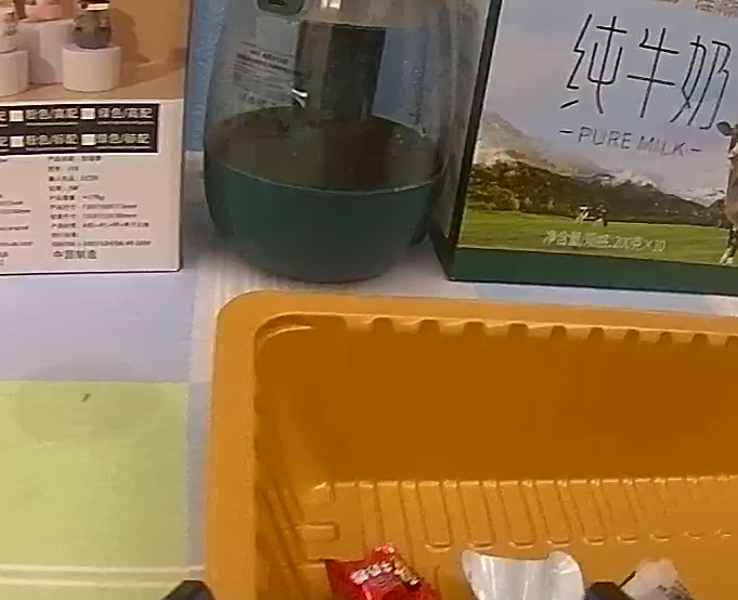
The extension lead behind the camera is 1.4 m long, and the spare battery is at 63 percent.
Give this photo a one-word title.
Tabletop
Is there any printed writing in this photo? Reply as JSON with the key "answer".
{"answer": "yes"}
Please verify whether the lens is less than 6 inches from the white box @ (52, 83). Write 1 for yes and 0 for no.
0
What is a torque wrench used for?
It is used to tighten a nut or bolt to a set amount of turning force.
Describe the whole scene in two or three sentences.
An orange plastic tray sits on a table with a patchwork-coloured covering, and a few small wrapped items lie near its front. Behind it stand a printed box, a see-through container with a dark green base, and a box with Chinese writing and a meadow scene.
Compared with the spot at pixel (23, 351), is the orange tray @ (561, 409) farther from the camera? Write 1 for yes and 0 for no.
0
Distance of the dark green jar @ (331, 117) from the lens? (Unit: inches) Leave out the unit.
14.8
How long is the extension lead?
1.4 m
